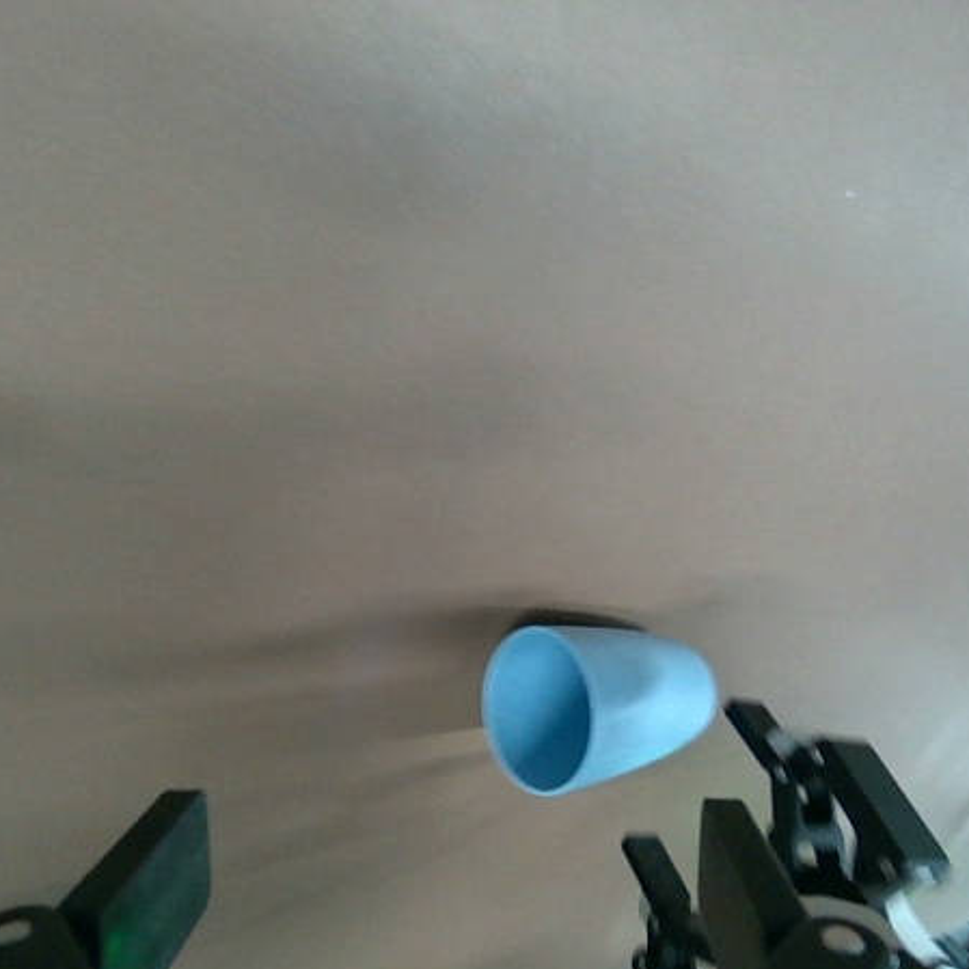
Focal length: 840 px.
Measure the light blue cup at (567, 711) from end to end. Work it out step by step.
Real size ≈ 12.1 cm
Endpoints: (482, 711), (715, 711)
Size in pixels = 715 - 482 = 233 px
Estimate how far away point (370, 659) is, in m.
0.374
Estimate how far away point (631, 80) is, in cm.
28.7
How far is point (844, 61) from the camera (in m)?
0.326
